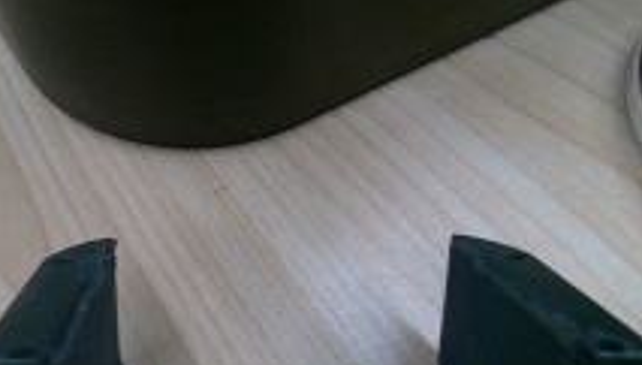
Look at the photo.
(1) Length of the straight line joining the point at column 31, row 101 and the point at column 290, row 272, in inches? Leave out the unit.
Solution: 2.6
(2) Length of the straight line joining the point at column 122, row 46 and the point at column 408, row 85, in inches? Leave out the unit.
Solution: 2.5
(3) Length of the straight line joining the point at column 308, row 260 and the point at column 176, row 288, in inches? Leave out the unit.
Solution: 1.0
(4) From where this photo was taken, how far away is the point at column 290, row 272, in inches? Leave out the unit.
Solution: 4.6
(5) Would you say the point at column 308, row 260 is behind the point at column 408, row 85, depth-wise, from the camera's view? Yes or no?
Solution: No
(6) What distance separates the point at column 176, row 288 from the camera, in inches? Leave out the unit.
Solution: 4.4
